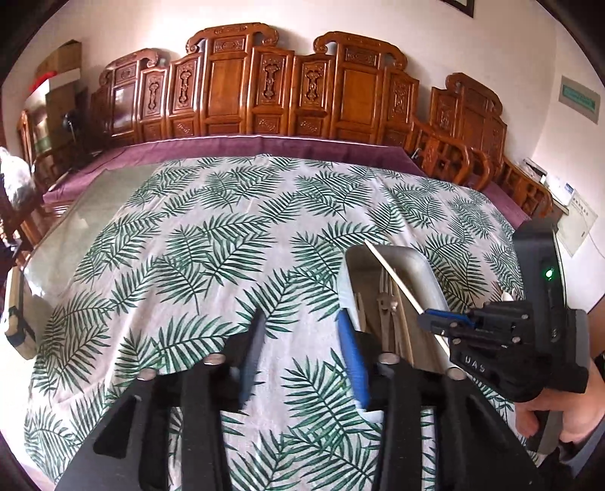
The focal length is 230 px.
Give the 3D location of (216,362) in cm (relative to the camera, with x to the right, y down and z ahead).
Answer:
(-3.3, 4.1, 7.9)

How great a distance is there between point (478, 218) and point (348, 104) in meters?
0.897

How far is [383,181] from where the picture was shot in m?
0.554

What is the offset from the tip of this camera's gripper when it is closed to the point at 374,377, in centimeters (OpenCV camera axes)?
(2.8, 1.1, -5.3)

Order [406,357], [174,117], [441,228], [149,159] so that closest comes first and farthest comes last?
[406,357], [441,228], [149,159], [174,117]

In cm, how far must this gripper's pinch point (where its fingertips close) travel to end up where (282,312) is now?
15.0

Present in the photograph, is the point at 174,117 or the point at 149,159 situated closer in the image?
the point at 149,159

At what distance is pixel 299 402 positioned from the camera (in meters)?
0.201

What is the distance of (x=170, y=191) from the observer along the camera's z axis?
0.443 m

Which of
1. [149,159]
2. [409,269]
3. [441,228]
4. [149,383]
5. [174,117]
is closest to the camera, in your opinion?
[149,383]

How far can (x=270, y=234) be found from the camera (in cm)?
36.9

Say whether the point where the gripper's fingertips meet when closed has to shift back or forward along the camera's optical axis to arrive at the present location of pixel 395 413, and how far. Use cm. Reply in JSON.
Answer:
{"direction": "back", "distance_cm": 7.5}

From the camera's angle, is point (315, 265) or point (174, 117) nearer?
point (315, 265)

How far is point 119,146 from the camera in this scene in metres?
1.016

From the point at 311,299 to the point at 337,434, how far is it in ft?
0.548

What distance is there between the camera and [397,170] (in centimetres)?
89.8

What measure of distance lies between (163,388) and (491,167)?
108.8 cm

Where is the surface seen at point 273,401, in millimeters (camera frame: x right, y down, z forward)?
(-29, 144, 200)

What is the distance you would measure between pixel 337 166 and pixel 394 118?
81.1 cm

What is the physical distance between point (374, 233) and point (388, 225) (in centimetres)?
4.9

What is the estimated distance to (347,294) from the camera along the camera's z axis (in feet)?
0.822

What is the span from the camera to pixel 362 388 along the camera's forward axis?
2.98 inches

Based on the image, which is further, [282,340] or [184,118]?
[184,118]

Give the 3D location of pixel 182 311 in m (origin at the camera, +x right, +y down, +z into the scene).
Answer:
(-0.148, 0.068, 0.257)

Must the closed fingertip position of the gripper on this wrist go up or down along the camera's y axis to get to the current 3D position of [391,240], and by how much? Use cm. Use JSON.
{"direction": "up", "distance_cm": 6.4}

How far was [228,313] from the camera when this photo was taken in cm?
26.6

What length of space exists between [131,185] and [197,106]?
82.4cm
